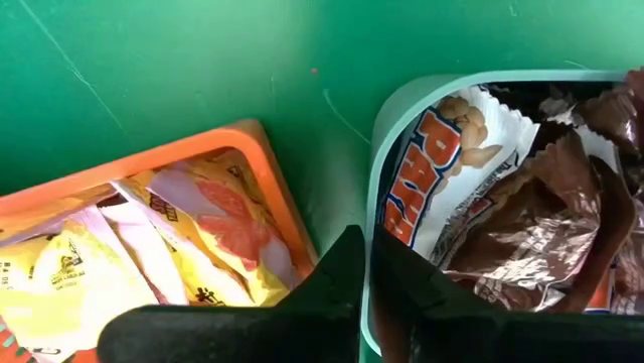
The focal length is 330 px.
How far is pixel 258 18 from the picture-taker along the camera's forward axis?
0.121 metres

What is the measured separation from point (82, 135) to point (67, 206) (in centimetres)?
5.7

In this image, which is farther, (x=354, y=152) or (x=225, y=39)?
(x=354, y=152)

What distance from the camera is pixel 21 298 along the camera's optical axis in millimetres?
115

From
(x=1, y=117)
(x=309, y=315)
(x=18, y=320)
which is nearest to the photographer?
(x=309, y=315)

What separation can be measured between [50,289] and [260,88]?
0.351 ft

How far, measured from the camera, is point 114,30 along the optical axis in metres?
0.122

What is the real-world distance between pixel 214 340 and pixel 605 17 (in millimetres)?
165

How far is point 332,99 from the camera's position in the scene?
13.6 cm

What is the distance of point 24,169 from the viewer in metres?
0.150

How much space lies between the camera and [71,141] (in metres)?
0.143

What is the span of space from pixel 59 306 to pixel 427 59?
167 millimetres

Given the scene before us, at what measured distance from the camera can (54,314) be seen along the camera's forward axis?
11.9cm

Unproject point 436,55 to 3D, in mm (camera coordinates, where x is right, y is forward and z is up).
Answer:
(44, 127, 50)

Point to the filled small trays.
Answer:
(374,192)

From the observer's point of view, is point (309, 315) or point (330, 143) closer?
point (309, 315)

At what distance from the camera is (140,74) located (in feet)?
0.426

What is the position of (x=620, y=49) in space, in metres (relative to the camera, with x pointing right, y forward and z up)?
(0.116, 0.126, 0.053)
